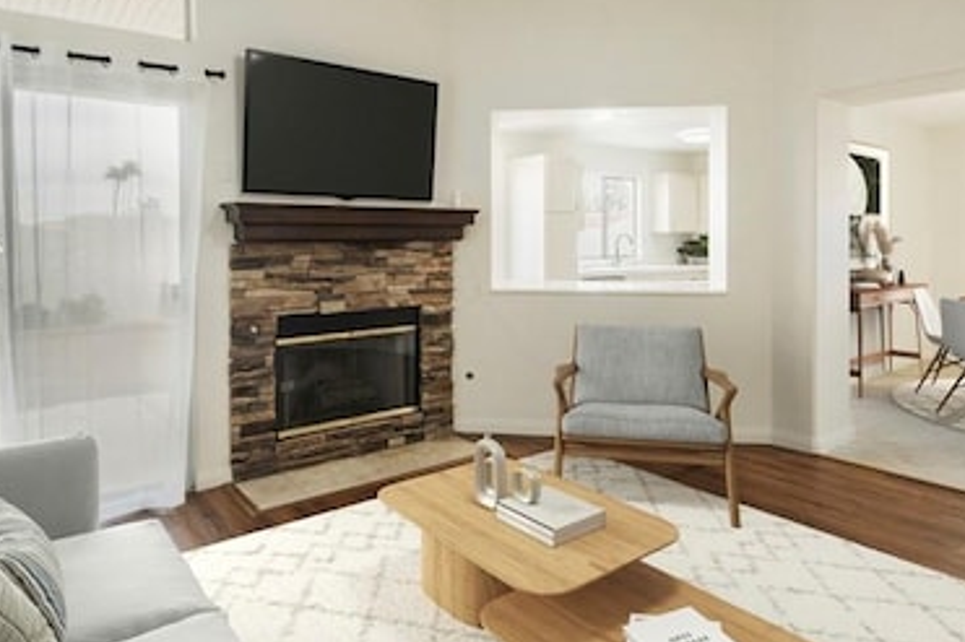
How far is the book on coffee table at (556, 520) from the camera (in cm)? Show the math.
Endpoints: (494, 506), (604, 520)
Actual span ≈ 35.4 cm
Span in the image = √((604 − 494)² + (520 − 506)²) = 111 px
Focal length ≈ 690 px
Depth = focal length × actual span / span in the image = 690 × 35.4 / 111 = 220.1 cm
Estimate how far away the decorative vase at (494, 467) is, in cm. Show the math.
Endpoints: (490, 434), (493, 508)
Actual span ≈ 25.9 cm
Span in the image = √((493 − 490)² + (508 − 434)²) = 74 px
Depth = focal length × actual span / span in the image = 690 × 25.9 / 74 = 241.5 cm
